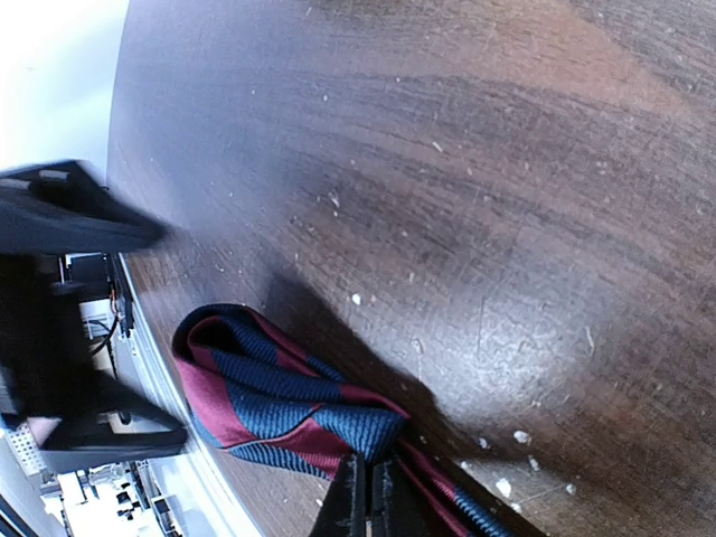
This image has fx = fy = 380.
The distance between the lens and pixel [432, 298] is 84 millimeters.
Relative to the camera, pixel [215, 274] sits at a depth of 174 millimeters.
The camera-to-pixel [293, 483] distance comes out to 149 millimeters.
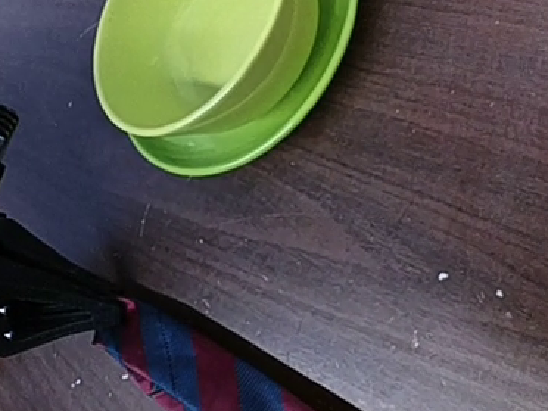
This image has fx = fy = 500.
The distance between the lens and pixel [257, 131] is 210 millimeters.
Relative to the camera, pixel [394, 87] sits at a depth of 190 millimeters.
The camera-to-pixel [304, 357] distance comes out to 196 millimeters.
